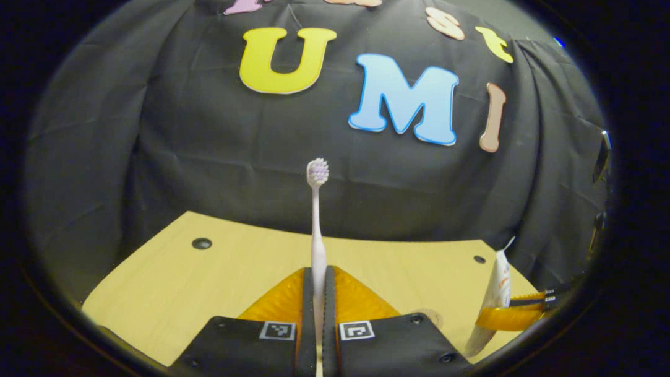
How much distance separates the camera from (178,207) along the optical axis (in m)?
0.611

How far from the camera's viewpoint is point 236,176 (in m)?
0.591

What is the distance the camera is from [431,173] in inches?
25.12

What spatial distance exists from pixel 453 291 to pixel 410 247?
236mm

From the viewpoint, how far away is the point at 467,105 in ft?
1.823

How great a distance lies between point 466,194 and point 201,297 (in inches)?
34.62

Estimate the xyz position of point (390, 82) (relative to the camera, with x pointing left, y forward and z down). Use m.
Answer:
(-0.183, 0.518, -0.368)

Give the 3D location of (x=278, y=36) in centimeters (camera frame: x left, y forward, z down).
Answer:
(16.9, 44.6, -56.4)

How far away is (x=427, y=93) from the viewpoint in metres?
0.536

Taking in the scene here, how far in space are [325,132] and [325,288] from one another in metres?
0.529

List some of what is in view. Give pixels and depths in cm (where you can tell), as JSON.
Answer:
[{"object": "desktop", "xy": [213, 274], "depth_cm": 33.7}, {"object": "toothbrush", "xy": [317, 225]}, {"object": "toothpaste", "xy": [498, 286]}]

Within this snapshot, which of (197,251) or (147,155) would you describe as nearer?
(197,251)

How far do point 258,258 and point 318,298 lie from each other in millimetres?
402

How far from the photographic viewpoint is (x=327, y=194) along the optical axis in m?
0.632

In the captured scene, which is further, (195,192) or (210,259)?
(195,192)

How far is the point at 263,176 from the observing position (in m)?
0.598

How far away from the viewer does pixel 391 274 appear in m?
0.458

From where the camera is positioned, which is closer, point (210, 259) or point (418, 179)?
point (210, 259)
